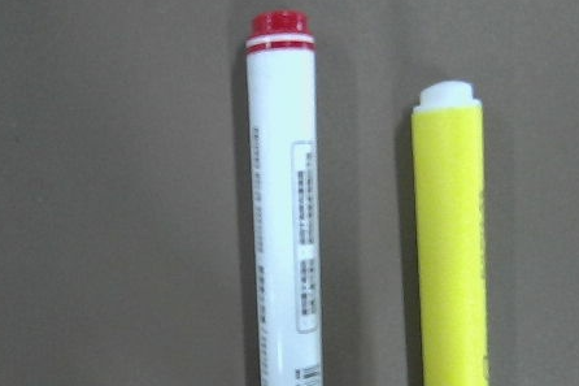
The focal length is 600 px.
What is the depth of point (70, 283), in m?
0.154
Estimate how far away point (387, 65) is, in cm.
14.6
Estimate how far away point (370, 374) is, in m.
0.157
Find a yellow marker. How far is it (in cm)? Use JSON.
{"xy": [448, 112], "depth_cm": 13.4}
